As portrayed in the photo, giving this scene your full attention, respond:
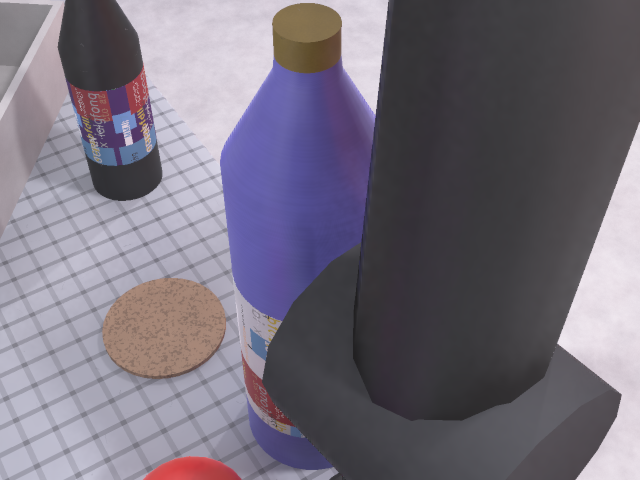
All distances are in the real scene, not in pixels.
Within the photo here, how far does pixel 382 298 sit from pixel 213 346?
35.6 cm

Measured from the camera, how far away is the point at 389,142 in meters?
0.269

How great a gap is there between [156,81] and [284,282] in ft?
5.411

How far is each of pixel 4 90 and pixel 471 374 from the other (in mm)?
673

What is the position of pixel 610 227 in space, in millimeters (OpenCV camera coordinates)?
(553, -24, 1702)

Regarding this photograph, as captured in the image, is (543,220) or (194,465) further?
(194,465)

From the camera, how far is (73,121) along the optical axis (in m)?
0.824

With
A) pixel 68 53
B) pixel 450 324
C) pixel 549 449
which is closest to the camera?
pixel 450 324

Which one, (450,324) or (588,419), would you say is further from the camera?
(588,419)

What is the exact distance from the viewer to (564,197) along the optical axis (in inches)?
10.00

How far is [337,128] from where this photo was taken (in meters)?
0.402

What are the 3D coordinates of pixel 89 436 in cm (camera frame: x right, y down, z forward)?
(-15.5, 13.2, 60.0)

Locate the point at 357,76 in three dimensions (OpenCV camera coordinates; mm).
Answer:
(85, -370, 2024)

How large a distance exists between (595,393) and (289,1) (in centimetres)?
201.5

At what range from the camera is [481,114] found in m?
0.235

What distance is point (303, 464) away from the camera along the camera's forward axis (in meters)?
0.579

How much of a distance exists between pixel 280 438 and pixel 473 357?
0.935 feet

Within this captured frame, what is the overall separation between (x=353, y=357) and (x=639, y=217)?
149.7 centimetres

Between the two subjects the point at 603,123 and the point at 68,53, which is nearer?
the point at 603,123

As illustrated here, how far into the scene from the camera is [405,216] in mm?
275

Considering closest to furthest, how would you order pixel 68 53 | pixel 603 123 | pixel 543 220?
1. pixel 603 123
2. pixel 543 220
3. pixel 68 53

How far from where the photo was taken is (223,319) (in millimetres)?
662

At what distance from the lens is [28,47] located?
0.858m
